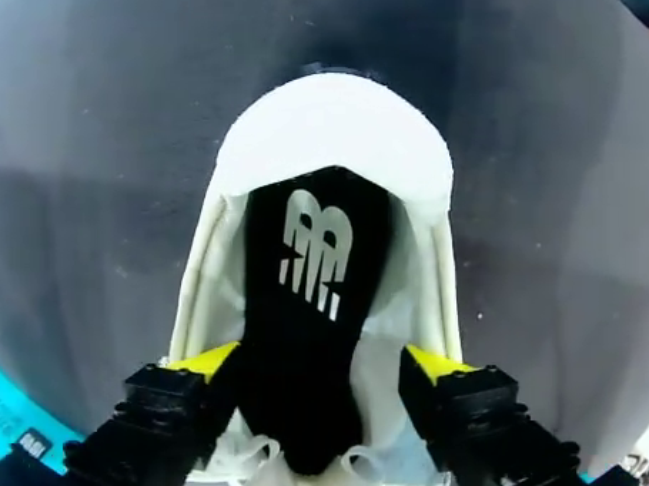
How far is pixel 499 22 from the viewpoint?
5.38 inches

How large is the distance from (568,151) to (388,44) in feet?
0.478

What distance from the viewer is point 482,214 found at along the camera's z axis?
0.168 metres

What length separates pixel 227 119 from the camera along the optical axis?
160 millimetres

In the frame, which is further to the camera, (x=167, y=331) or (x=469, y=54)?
(x=167, y=331)

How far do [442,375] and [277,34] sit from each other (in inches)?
7.35

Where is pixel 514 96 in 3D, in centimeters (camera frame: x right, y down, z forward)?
(12.3, -9.4, 14.9)

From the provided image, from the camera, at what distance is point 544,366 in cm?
19.4

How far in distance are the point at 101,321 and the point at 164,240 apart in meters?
0.109

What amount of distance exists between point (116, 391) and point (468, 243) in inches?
12.95

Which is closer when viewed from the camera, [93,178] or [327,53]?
[327,53]

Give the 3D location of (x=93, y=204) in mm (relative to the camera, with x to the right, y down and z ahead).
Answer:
(-171, -27, 175)

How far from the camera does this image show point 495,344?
18.9cm

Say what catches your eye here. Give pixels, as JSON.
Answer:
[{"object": "black insole", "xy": [303, 314]}]

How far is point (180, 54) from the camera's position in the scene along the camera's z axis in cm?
15.0

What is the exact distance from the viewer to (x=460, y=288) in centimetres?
18.0

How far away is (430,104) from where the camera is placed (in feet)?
0.507
